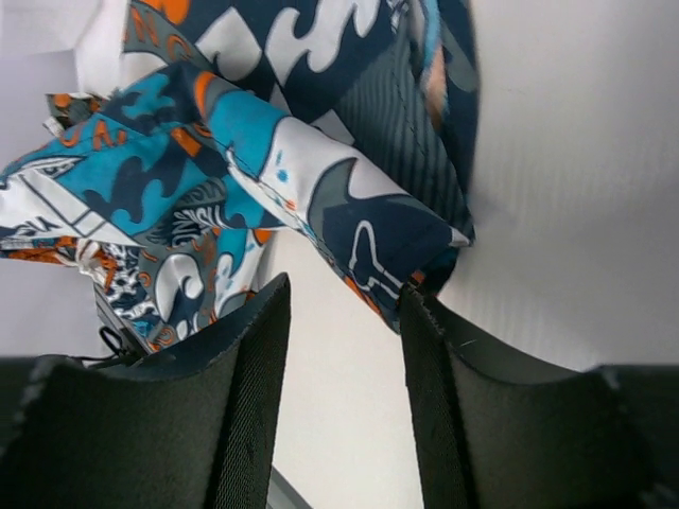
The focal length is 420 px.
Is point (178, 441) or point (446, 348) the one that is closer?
point (178, 441)

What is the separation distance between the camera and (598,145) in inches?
5.06

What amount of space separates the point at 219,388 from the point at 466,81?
0.426 feet

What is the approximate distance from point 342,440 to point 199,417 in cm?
21.3

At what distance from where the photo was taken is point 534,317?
14.9cm

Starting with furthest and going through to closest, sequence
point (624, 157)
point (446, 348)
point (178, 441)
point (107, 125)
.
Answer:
point (107, 125) > point (624, 157) > point (446, 348) > point (178, 441)

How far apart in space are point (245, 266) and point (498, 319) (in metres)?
0.148

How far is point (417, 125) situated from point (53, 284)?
764 mm

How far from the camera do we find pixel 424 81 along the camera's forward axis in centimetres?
15.4

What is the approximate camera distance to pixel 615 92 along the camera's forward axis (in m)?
0.123

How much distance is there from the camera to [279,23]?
0.184 metres

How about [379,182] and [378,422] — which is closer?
[379,182]

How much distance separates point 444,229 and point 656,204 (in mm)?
60

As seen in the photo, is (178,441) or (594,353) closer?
(178,441)

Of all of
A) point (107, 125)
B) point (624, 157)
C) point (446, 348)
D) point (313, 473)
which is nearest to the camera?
point (446, 348)

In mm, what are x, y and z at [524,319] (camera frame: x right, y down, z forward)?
(63, 23, 152)

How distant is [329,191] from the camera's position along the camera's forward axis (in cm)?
14.7

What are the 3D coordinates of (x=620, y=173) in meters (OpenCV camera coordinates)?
(0.080, -0.025, 0.126)

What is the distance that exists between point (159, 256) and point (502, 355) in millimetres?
285

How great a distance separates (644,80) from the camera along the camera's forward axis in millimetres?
118

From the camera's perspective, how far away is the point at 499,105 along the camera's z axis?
0.483ft

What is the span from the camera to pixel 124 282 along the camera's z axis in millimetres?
342

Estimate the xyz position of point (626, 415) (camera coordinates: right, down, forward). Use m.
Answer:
(0.022, 0.013, 0.034)
